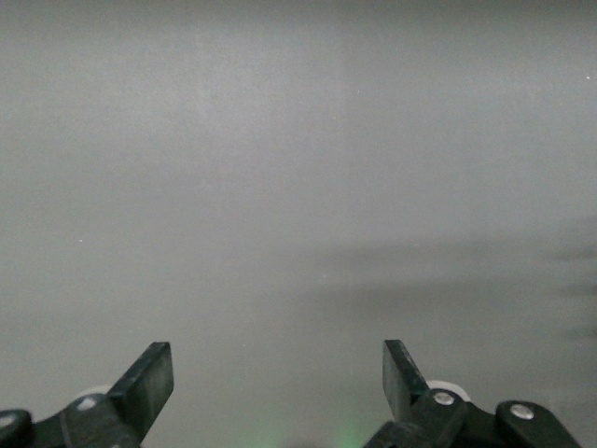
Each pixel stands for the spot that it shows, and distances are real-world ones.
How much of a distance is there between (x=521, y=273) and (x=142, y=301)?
0.64 m

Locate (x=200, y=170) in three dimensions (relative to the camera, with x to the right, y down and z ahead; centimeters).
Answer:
(-16.0, -9.1, 57.0)

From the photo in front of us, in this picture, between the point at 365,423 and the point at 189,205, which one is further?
the point at 365,423

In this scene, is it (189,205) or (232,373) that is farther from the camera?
(232,373)

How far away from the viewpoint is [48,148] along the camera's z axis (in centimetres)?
56.2

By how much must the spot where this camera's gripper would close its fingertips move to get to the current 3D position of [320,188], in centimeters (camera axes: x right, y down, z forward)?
(4.1, -12.6, 41.2)

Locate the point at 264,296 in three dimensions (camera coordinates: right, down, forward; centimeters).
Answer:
(-6.2, 11.5, 60.9)

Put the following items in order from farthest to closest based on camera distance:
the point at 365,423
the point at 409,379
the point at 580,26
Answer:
the point at 365,423 → the point at 580,26 → the point at 409,379

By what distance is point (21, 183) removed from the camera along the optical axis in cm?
57.2

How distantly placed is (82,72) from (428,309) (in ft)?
2.19

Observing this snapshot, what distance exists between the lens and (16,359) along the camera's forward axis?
0.63 meters

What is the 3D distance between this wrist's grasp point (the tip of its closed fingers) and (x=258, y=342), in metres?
0.48

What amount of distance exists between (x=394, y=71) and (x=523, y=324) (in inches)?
18.84

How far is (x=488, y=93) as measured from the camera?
55.0 cm

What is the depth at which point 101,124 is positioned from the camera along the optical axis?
556 millimetres

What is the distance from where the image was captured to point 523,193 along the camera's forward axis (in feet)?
1.90

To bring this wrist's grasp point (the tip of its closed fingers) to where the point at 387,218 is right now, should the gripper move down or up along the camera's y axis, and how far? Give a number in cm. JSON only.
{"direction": "up", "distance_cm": 7.7}

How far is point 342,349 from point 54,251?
0.51 m

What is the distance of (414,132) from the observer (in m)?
0.56

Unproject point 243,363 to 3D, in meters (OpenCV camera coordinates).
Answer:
(-0.101, 0.238, 0.632)

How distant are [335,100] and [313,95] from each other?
3.3cm

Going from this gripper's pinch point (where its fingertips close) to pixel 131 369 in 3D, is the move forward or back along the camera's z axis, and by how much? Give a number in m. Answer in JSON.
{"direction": "back", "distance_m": 0.038}

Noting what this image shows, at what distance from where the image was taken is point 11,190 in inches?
22.60

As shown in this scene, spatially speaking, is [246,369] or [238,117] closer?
[238,117]

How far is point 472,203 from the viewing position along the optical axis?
581 mm

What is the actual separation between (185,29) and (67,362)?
1.938 feet

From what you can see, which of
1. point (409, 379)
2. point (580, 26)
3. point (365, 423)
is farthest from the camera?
point (365, 423)
